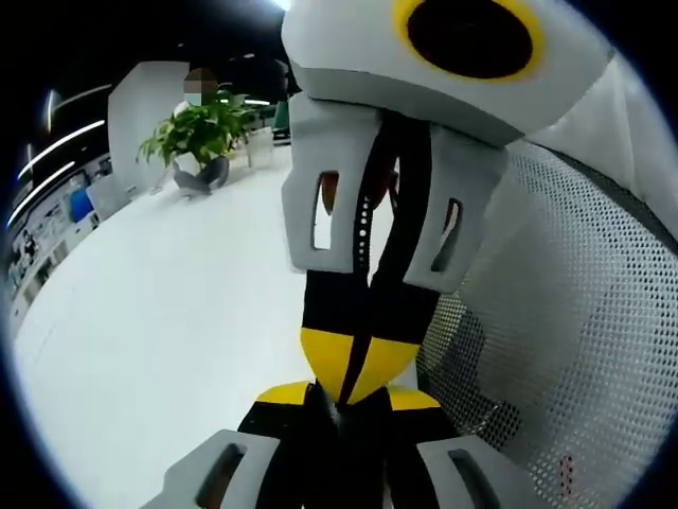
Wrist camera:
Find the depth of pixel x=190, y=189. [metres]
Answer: 0.428 m
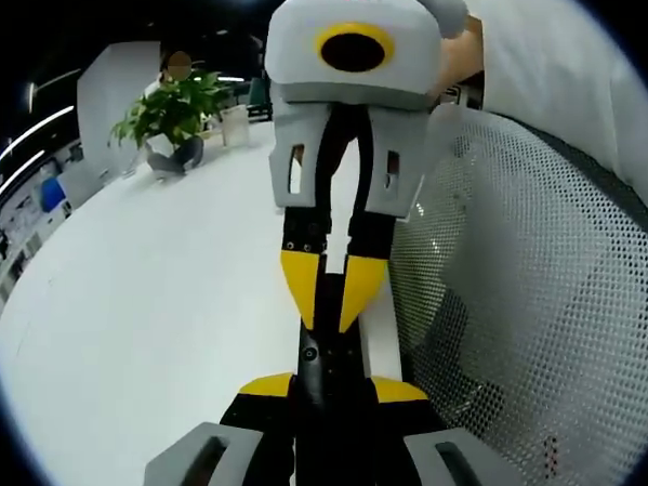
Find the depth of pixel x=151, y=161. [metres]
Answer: 0.417 m
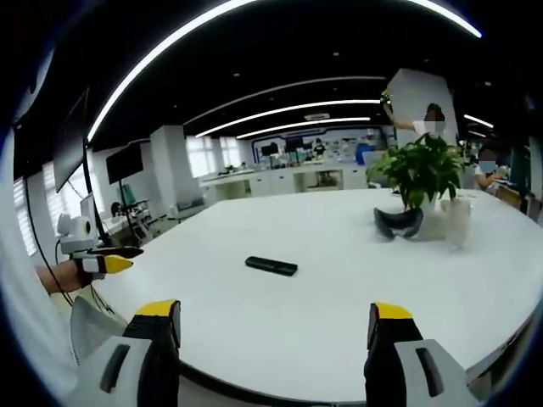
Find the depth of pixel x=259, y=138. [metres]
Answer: 4.790 m
